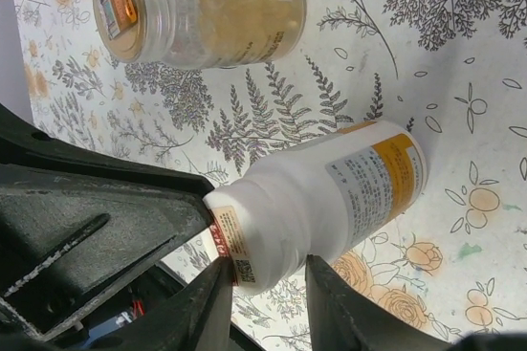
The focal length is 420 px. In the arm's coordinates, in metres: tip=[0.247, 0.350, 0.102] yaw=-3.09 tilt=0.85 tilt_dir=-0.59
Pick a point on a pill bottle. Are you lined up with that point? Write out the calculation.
Pill bottle: at (321, 191)
Spot straight below the gripper: (268, 263)
Gap right in the image ~ 0.008 m
Gap up in the image ~ 0.024 m
Image right, in the arm's axes = (cos(yaw), sin(yaw)) = (cos(-3.09), sin(-3.09)) = (-0.999, -0.052)
Image up, in the arm's axes = (-sin(yaw), cos(yaw)) = (0.052, -0.999)
Move = gap right * image right + gap up * image up = 0.008 * (-0.999, -0.052) + 0.024 * (0.052, -0.999) = (-0.007, -0.024) m
Target = tip + move = (0.247, 0.350) + (-0.007, -0.024) = (0.240, 0.326) m
Distance to move = sqrt((-0.007)**2 + (-0.024)**2) = 0.025 m
Lined up (within 0.02 m)? 0.025 >= 0.02, so no
